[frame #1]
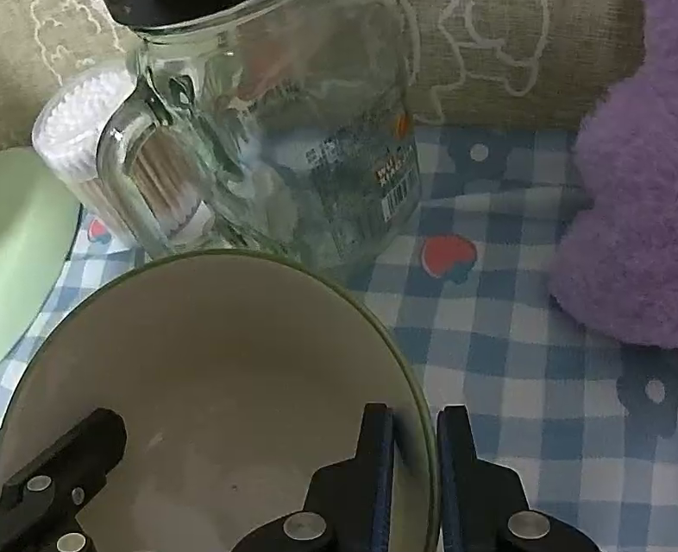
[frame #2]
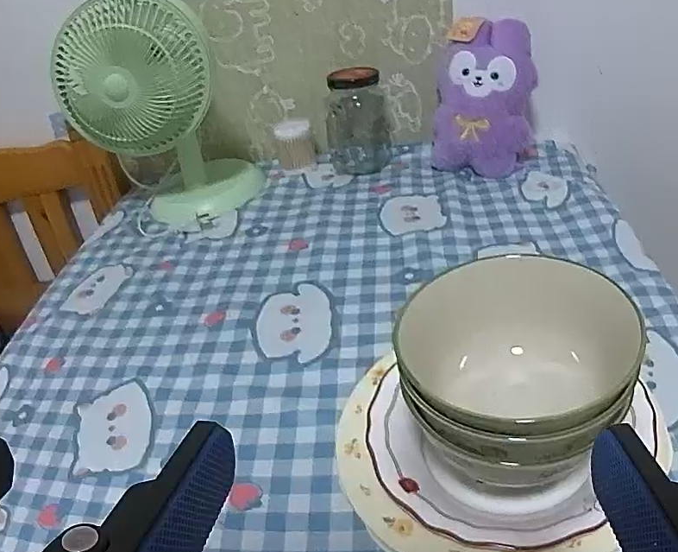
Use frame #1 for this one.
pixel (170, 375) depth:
0.165 meters
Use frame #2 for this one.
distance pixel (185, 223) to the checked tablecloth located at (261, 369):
0.308 meters
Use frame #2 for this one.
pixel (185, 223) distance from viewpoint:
0.669 meters
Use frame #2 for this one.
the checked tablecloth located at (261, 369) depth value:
0.432 meters
